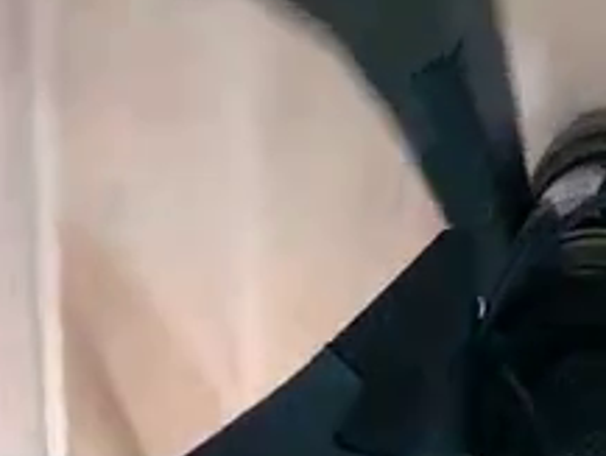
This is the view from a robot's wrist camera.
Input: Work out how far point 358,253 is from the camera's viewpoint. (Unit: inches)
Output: Close to 8.3 inches.
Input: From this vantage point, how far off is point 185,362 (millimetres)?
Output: Close to 230 millimetres.
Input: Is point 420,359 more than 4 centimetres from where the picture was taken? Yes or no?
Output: Yes
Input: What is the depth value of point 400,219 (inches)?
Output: It's about 8.1 inches away.
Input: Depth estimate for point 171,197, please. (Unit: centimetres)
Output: I'd estimate 22.6 centimetres.
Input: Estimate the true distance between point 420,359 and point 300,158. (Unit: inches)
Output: Straight line: 5.6 inches.
